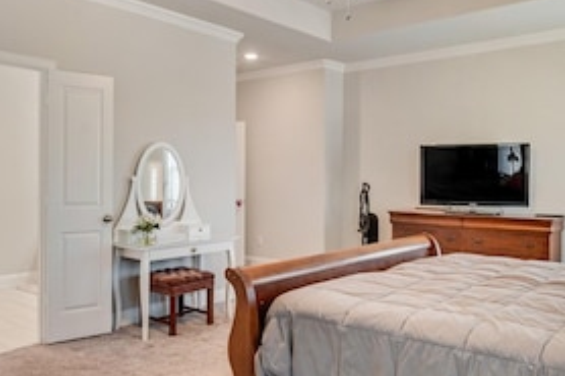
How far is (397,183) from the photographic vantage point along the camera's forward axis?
251 inches

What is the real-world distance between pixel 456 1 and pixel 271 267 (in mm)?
3285

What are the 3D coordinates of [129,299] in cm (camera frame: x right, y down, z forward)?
(-129, 95, 490)

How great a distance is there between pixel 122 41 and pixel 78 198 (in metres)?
1.36

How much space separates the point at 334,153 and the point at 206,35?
221 centimetres

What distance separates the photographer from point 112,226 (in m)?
4.72

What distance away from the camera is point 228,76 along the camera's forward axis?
5.62 m

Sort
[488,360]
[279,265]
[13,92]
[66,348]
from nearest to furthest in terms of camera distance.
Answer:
[488,360] < [279,265] < [66,348] < [13,92]

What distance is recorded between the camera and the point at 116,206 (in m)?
4.78

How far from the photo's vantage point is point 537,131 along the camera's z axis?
5237mm

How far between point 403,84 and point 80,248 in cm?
385

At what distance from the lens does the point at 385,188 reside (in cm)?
649

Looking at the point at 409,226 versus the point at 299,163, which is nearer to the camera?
the point at 409,226

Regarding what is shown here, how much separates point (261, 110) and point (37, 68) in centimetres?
351

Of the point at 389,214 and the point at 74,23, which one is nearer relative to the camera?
the point at 74,23

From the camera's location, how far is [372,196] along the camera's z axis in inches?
260

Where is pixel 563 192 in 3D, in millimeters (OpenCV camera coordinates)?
(2681, 37, 5084)

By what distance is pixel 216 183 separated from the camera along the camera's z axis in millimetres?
5620

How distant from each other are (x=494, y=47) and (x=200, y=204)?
11.0ft

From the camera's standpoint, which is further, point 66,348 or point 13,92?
point 13,92

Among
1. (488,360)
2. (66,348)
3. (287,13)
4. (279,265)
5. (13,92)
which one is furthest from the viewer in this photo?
(13,92)

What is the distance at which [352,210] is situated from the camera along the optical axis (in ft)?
22.3

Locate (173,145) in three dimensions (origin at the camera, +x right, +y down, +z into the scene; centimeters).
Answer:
(-97, -40, 519)
